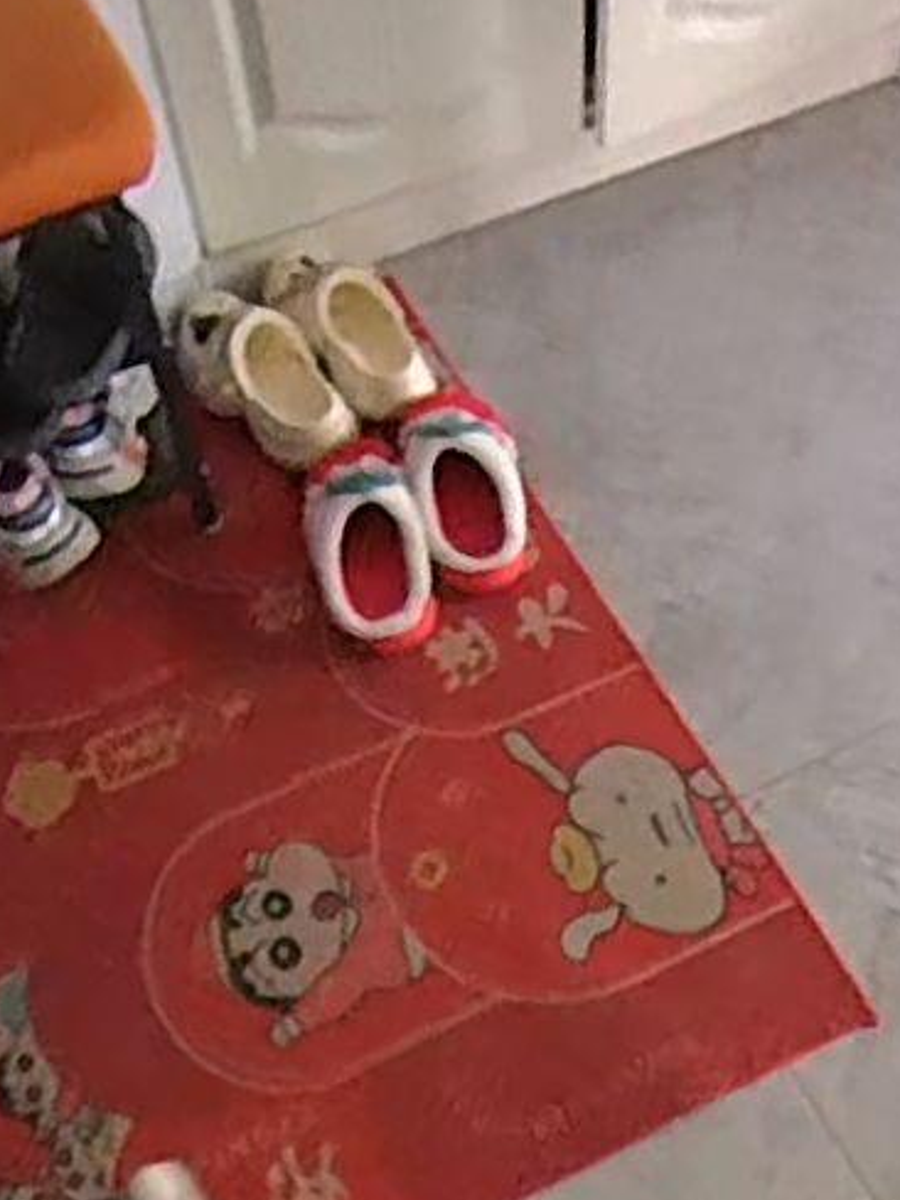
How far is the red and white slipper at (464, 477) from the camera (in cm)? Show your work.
Edge pixels: (440, 389), (502, 589)
Actual span across the line of sight ~ 21.1 cm
Span in pixels = sqrt((502 - 440)**2 + (589 - 389)**2) = 209 px
Focal length ~ 1490 px
Distance = focal length * actual span / span in pixels = 1490 * 21.1 / 209 = 150.4 cm
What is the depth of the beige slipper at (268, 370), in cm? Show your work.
Edge pixels: (200, 293), (313, 467)
Actual span across the line of sight ~ 22.0 cm
Span in pixels = sqrt((313 - 200)**2 + (467 - 293)**2) = 207 px
Distance = focal length * actual span / span in pixels = 1490 * 22.0 / 207 = 158.4 cm
